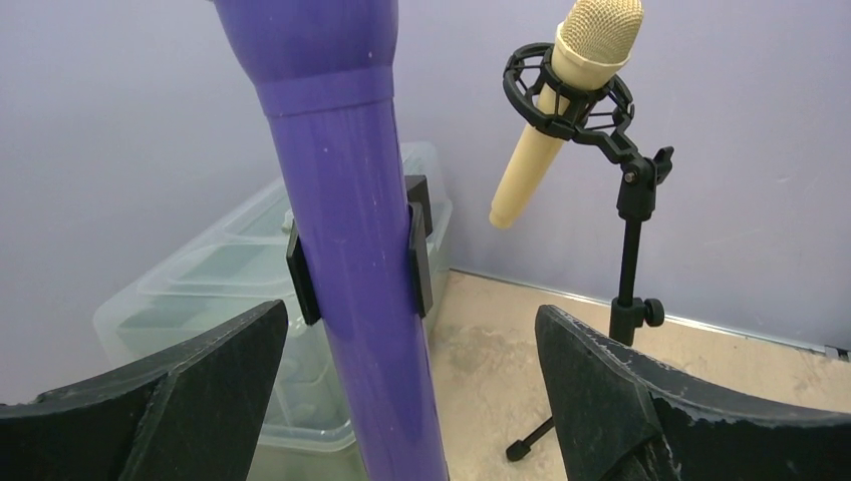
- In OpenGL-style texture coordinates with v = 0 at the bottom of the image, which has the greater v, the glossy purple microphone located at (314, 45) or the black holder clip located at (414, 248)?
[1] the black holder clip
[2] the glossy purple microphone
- 2
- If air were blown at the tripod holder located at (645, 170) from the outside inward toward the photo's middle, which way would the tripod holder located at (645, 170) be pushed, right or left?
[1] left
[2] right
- 1
